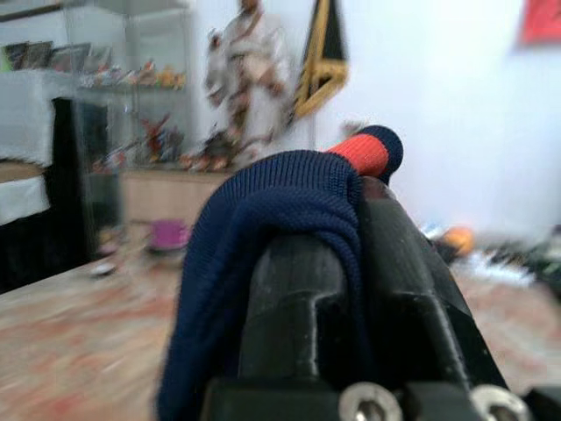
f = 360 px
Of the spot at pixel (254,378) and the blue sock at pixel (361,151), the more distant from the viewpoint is the blue sock at pixel (361,151).
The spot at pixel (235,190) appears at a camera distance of 7 centimetres.
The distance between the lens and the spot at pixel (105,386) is 44 centimetres.
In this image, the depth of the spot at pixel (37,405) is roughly 40 centimetres.
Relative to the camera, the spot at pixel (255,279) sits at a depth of 6 centimetres.
